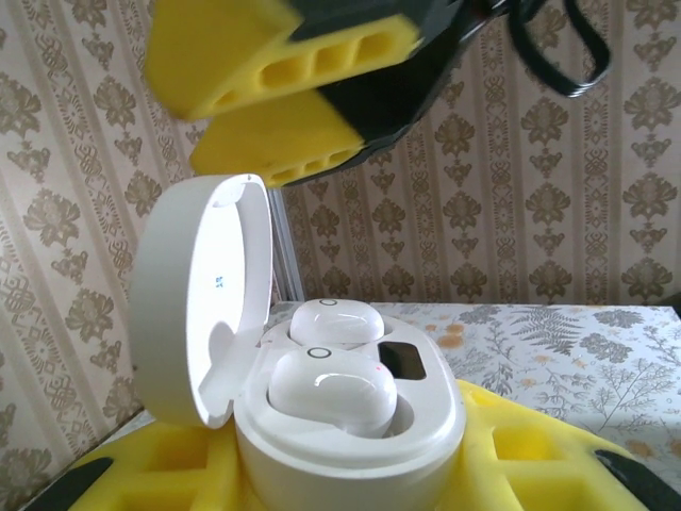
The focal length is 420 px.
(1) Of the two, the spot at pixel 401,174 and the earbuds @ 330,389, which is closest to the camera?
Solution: The earbuds @ 330,389
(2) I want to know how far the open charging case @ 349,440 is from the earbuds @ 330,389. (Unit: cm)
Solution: 0.9 cm
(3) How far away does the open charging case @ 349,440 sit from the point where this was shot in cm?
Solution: 5.8 cm
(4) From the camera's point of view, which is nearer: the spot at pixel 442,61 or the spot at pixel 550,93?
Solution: The spot at pixel 442,61
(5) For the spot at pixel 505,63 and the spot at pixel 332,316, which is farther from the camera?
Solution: The spot at pixel 505,63
